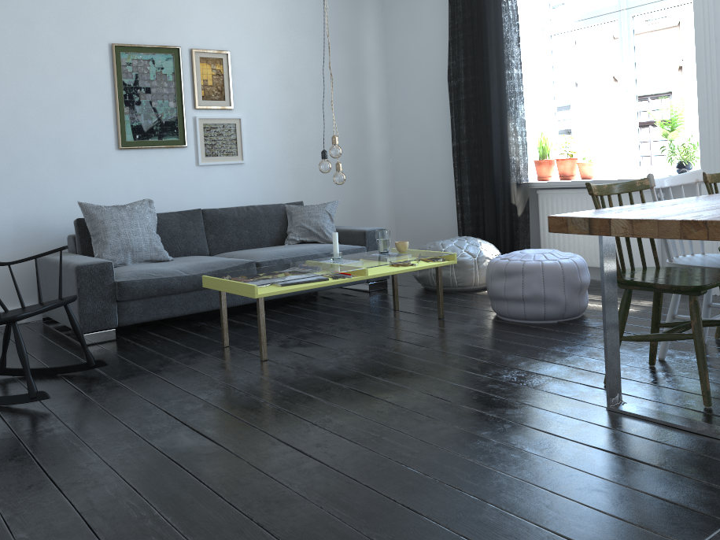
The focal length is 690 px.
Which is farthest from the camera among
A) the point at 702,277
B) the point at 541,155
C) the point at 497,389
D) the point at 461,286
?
the point at 541,155

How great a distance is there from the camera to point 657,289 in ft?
8.63

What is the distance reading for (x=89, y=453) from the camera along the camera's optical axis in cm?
248

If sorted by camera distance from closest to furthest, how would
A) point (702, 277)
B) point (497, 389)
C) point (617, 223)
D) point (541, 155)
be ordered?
point (617, 223) → point (702, 277) → point (497, 389) → point (541, 155)

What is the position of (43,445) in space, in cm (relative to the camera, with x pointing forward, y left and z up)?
(257, 114, -63)

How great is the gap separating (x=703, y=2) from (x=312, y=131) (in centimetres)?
335

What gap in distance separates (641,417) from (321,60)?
15.5 feet

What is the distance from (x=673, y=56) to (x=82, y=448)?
4.67 m

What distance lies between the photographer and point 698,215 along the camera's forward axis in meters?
2.30

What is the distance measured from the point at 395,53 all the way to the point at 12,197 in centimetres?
372

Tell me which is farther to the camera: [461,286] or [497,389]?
[461,286]

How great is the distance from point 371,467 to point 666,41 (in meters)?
4.26

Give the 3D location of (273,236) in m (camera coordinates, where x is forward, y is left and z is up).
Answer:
(5.63, 0.70, 0.27)

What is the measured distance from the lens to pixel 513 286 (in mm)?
4059

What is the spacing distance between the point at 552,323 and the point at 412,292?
144 cm

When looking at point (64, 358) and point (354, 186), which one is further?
point (354, 186)

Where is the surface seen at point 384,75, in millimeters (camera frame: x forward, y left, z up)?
(6791, -246, 1950)

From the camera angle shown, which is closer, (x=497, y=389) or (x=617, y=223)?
(x=617, y=223)

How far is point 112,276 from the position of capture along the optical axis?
417 centimetres

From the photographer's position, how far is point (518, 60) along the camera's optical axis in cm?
537

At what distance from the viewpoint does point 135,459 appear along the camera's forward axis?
2.40m

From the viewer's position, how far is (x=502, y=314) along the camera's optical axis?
13.7 ft

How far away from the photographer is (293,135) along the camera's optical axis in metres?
6.20
